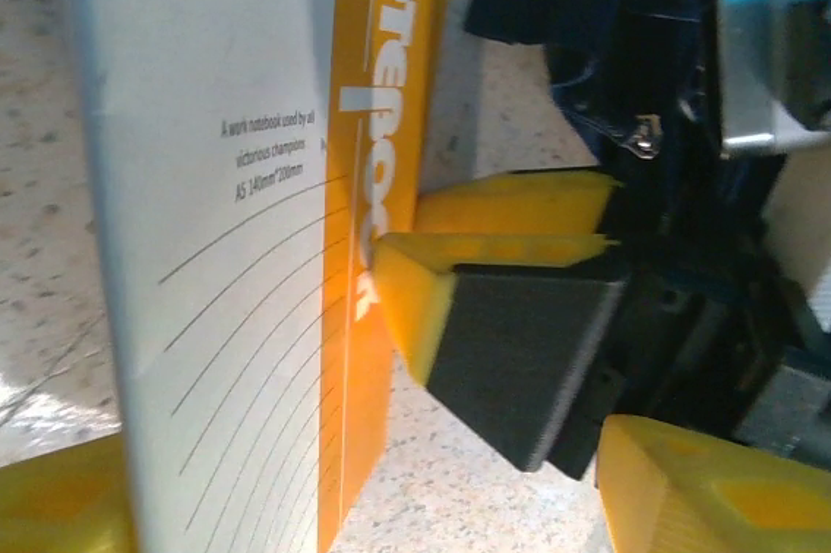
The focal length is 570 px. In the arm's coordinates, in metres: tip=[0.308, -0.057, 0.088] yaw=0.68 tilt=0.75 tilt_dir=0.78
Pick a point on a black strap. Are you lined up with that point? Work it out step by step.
Black strap: pixel (531, 2)
Where the gripper would land if lowered vertically: (209, 280)
Gap right in the picture ≈ 0.105 m
Gap up in the picture ≈ 0.065 m
Picture right, in the arm's axes = (cos(yaw), sin(yaw)) = (cos(0.68), sin(0.68)) = (0.778, 0.629)
Picture up, in the arm's axes = (-sin(yaw), cos(yaw)) = (-0.629, 0.778)
Move = gap right * picture right + gap up * picture up = 0.105 * (0.778, 0.629) + 0.065 * (-0.629, 0.778) = (0.041, 0.117) m
New position = tip + move = (0.308, -0.057) + (0.041, 0.117) = (0.349, 0.060) m
Length of the move = sqrt(0.041^2 + 0.117^2) = 0.124 m
Lined up (within 0.02 m)? 0.124 >= 0.02, so no
